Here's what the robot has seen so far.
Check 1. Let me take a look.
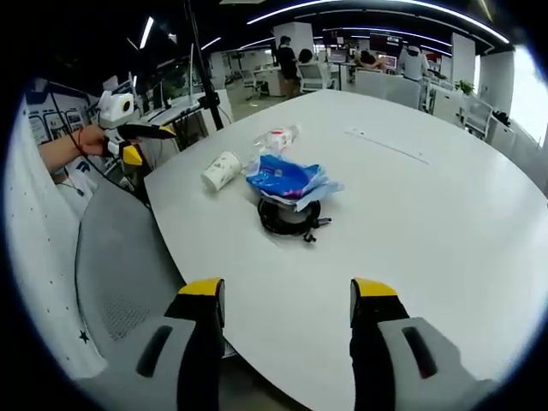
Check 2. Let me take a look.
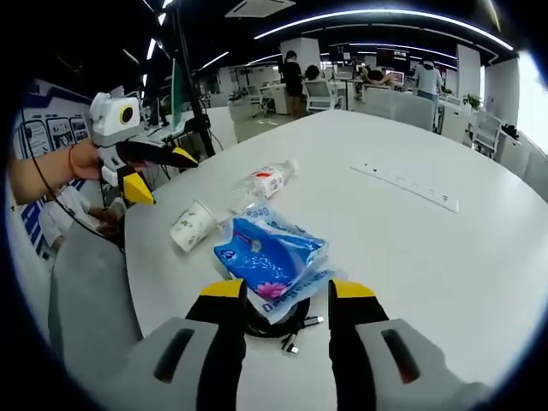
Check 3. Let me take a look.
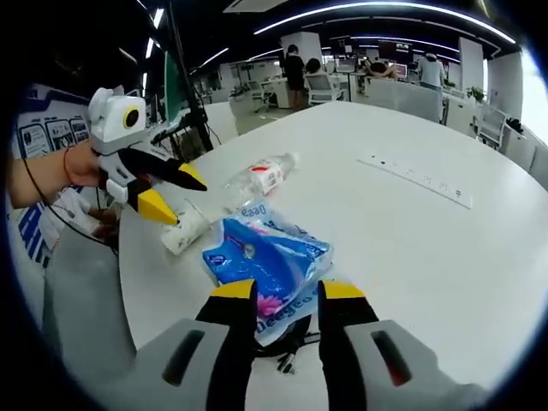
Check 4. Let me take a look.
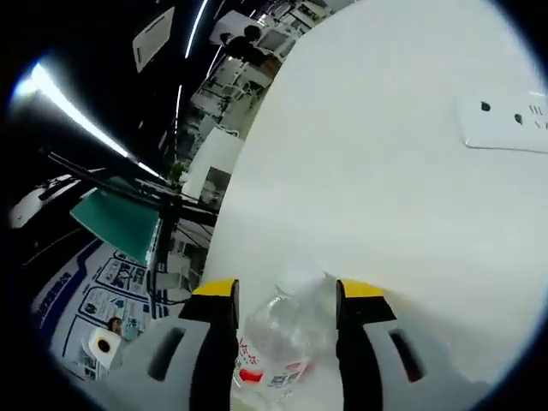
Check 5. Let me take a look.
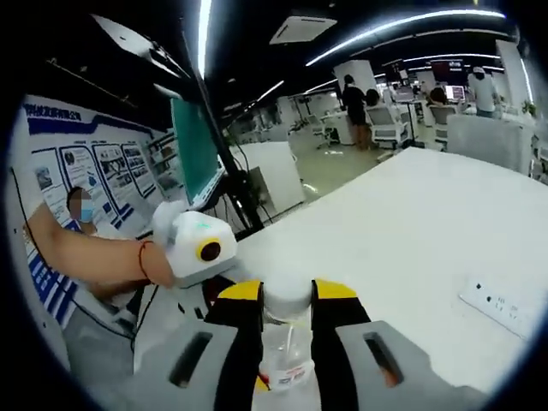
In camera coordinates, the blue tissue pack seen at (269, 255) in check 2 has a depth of 22.1 cm.
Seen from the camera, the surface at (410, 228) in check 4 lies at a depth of 9.6 cm.
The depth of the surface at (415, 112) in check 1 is 66.7 cm.
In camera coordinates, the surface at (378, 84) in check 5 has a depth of 341.0 cm.
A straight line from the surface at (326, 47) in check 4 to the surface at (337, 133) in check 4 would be 28.2 cm long.
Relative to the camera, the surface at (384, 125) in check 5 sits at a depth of 207.2 cm.
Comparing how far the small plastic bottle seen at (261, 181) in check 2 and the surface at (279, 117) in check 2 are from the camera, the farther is the surface at (279, 117) in check 2.
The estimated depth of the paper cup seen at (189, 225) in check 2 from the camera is 27.2 cm.
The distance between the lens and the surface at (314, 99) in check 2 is 248.3 cm.
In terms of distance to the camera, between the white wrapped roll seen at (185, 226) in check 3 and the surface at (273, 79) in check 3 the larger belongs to the surface at (273, 79) in check 3.
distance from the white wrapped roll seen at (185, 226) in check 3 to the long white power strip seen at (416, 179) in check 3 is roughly 44.1 cm
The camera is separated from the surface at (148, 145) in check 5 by 325.3 cm.
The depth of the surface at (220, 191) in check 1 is 39.2 cm.
